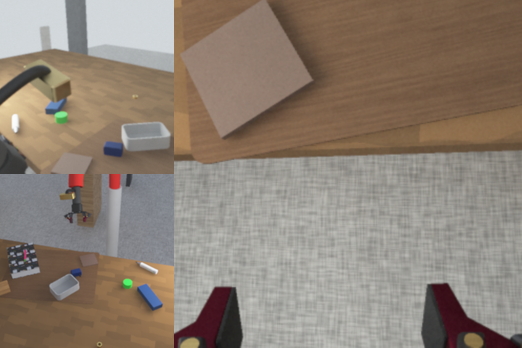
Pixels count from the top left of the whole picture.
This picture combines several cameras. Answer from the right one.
The planar move that aligns the end effector with the tile is 54mm left and 38mm up.
Only counting the approach direction, the tile is forward of the fingertip plane by 167mm.
